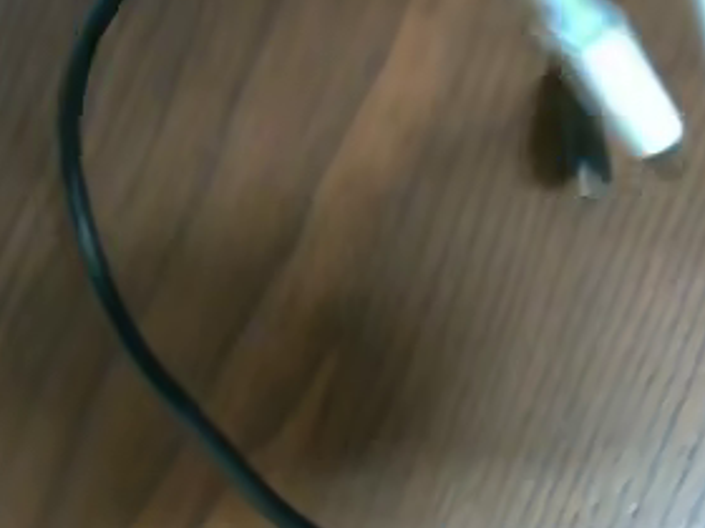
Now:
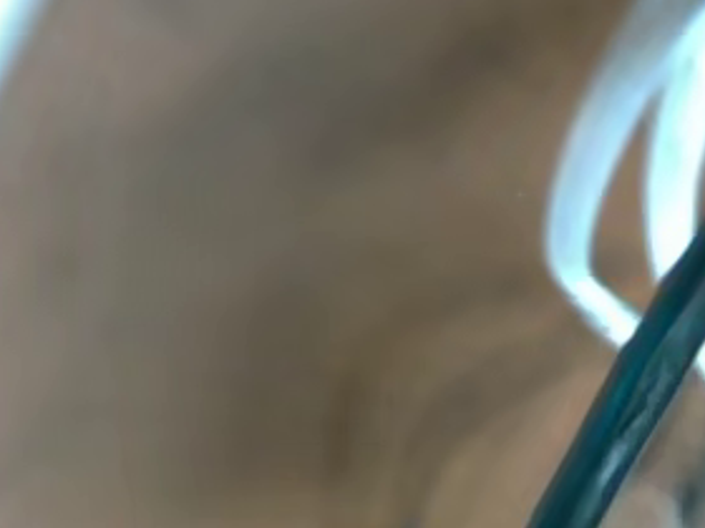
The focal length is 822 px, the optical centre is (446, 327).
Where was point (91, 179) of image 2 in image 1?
out of view
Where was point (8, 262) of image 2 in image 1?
out of view
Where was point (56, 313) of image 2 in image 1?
out of view
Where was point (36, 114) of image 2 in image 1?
out of view
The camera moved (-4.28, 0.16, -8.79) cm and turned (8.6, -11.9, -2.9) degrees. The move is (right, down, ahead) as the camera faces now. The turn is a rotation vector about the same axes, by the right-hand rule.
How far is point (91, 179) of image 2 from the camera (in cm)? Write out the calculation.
Match in image 1: out of view, so can't triangulate
Depth ≈ 37.0 cm
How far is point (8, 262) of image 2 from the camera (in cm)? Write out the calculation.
Match in image 1: out of view, so can't triangulate
Depth ≈ 37.6 cm
